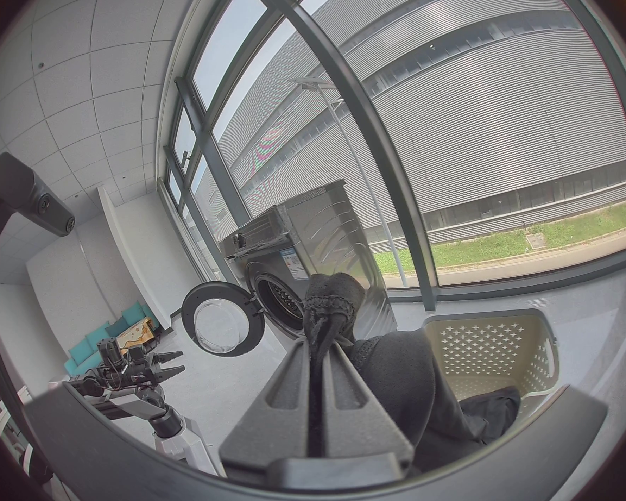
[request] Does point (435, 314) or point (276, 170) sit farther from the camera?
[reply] point (276, 170)
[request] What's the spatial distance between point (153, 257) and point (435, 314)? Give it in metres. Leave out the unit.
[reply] 4.69
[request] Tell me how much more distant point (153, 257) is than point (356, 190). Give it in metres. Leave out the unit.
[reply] 2.15
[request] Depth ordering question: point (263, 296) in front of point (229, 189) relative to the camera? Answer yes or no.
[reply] Yes
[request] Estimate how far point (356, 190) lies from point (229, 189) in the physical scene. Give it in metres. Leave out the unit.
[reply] 1.34
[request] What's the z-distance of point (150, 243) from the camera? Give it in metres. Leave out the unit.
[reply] 3.14
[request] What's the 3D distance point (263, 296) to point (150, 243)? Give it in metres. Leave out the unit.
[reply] 4.00
